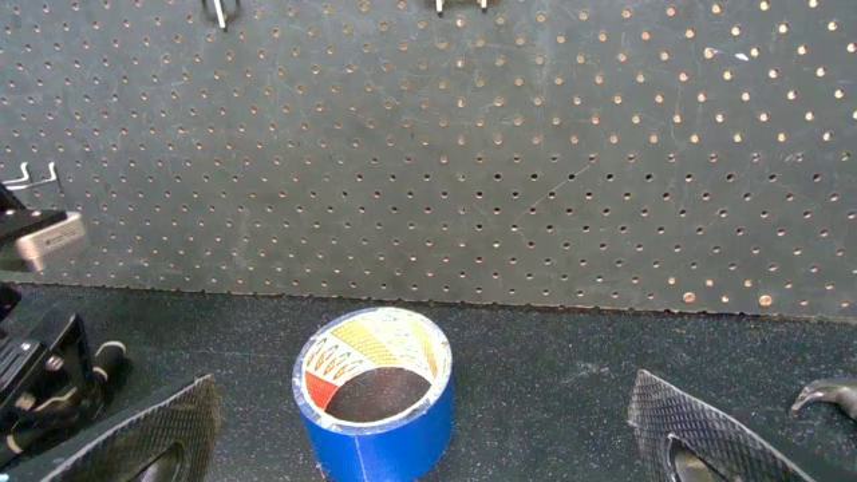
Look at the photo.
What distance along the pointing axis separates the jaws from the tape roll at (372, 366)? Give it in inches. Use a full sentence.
The approach-axis offset between the TCP and the tape roll at (372, 366) is 5.6 in.
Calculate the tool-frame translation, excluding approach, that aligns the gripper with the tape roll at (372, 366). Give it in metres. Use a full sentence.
The alignment correction needed for the tape roll at (372, 366) in the tool frame is 0.038 m to the left and 0.134 m down.
